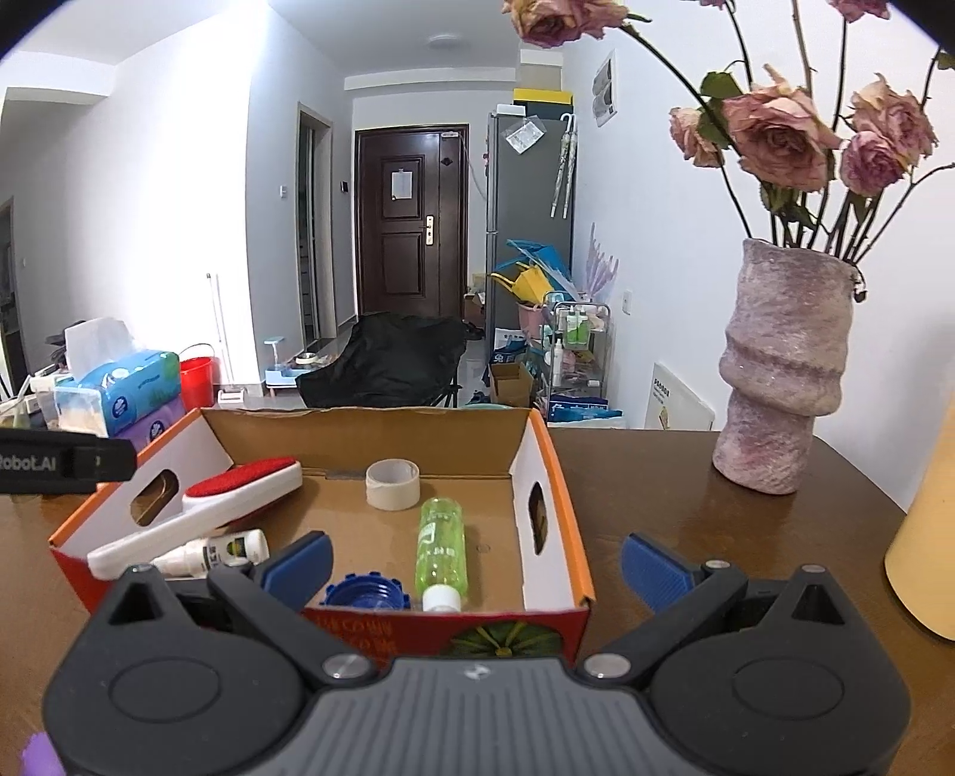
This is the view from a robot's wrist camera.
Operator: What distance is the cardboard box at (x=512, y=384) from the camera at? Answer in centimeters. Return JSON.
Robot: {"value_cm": 215.7}
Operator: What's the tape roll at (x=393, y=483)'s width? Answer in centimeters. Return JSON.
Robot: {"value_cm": 4.4}
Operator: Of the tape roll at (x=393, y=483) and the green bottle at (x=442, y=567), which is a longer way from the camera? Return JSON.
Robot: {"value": "tape roll"}
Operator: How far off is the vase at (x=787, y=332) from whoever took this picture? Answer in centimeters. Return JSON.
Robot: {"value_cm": 31.2}
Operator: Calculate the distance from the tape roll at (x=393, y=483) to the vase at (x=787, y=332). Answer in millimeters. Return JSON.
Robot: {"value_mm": 362}
